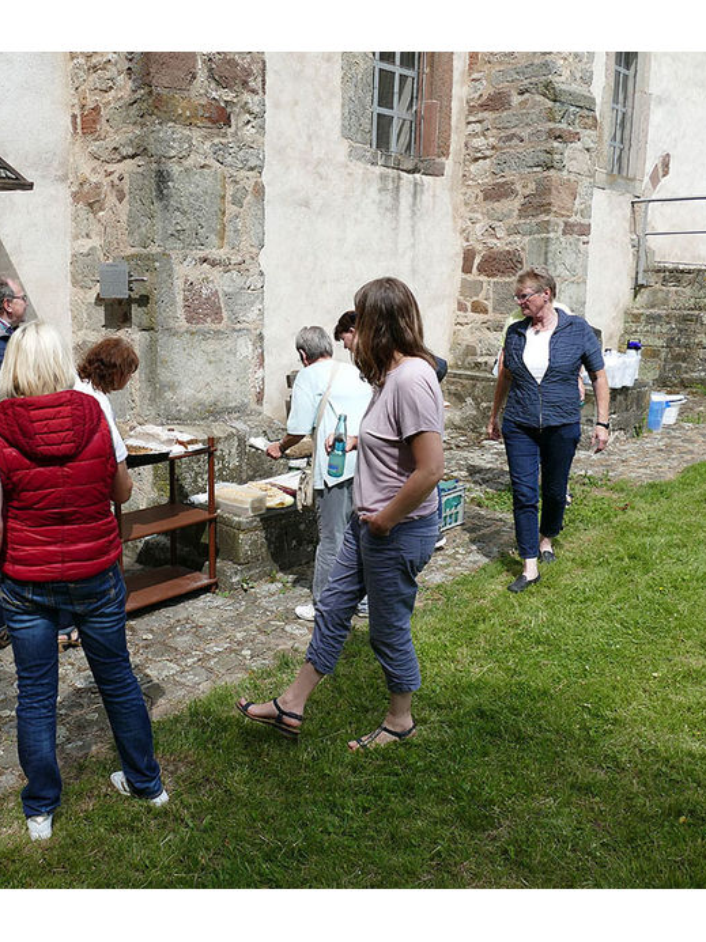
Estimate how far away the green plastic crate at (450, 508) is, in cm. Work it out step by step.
Opposite edges: (452, 477), (450, 529)
Real size ≈ 37.9 cm
Size in the image = √((452 - 450)² + (529 - 477)²) = 52 px
Focal length ≈ 920 px
Distance = focal length × real size / size in the image = 920 × 37.9 / 52 = 670.5 cm
